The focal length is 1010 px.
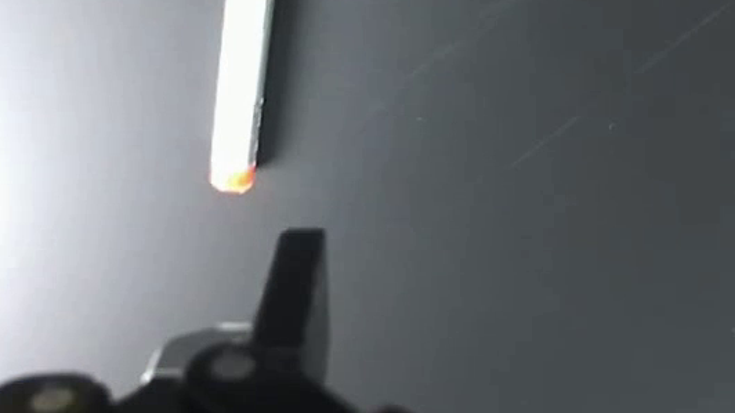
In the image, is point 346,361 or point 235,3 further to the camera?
point 346,361

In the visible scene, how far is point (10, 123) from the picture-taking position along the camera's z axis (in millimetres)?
395

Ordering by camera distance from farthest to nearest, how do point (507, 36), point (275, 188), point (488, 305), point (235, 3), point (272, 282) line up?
point (488, 305) > point (275, 188) > point (507, 36) > point (235, 3) > point (272, 282)

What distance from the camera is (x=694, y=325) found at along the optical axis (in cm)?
46.2

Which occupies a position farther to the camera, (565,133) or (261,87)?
(565,133)

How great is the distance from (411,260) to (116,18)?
0.157 metres

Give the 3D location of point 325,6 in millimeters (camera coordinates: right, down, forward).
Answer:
(-16, -76, 380)

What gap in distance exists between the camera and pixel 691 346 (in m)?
0.468

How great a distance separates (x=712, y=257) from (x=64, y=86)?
282 mm

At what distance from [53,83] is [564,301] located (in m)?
0.234

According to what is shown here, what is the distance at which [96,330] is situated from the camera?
1.453ft

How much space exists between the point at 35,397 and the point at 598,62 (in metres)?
0.325

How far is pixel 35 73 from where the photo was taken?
386mm

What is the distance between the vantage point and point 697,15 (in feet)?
1.279

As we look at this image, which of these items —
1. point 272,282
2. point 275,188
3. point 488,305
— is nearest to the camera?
point 272,282

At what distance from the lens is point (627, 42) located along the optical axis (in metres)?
0.394

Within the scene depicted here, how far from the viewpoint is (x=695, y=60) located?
39.9 centimetres

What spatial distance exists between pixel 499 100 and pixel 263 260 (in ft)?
0.394

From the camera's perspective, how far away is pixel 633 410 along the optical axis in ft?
1.589

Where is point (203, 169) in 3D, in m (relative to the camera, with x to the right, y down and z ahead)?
(-0.065, -0.015, 0.410)

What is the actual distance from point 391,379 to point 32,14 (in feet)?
0.722

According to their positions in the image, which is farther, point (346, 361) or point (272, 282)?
point (346, 361)

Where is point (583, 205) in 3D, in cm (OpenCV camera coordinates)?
(9.2, -0.1, 42.8)
